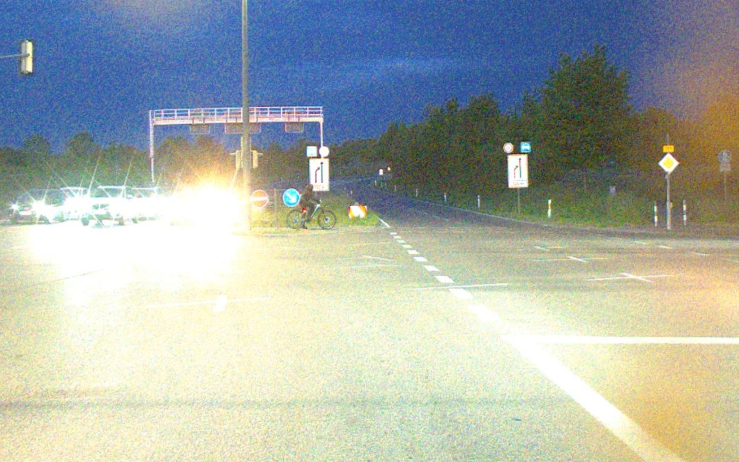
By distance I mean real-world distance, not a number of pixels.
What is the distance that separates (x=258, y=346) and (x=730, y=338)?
508cm

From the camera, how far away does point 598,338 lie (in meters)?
12.1

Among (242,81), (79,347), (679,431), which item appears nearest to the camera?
(679,431)

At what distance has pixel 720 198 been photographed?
5072cm

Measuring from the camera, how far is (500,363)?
404 inches

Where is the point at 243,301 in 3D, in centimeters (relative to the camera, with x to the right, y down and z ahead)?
(-179, 96, 1602)

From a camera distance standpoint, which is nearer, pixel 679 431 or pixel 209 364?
pixel 679 431

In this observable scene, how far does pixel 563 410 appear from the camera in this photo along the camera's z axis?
8152 mm

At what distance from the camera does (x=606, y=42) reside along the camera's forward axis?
69.4 meters

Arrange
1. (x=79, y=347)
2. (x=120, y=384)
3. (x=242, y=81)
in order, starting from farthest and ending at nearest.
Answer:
(x=242, y=81) > (x=79, y=347) > (x=120, y=384)

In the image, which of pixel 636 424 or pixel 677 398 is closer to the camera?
pixel 636 424

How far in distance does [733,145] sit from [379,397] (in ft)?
176

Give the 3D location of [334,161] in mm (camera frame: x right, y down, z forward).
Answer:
(-2287, -4306, 73183)

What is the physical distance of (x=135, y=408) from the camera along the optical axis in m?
8.06

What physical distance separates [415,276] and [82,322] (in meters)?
9.21

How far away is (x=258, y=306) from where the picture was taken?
51.1 ft

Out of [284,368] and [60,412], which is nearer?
[60,412]

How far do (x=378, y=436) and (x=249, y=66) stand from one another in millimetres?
35766

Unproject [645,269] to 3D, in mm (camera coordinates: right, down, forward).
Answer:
(5740, 754, 23473)

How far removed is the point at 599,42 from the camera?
69.5 meters

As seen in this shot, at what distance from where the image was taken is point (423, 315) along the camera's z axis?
14362 millimetres

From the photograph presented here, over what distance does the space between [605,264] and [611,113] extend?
1818 inches

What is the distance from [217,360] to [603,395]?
360 cm
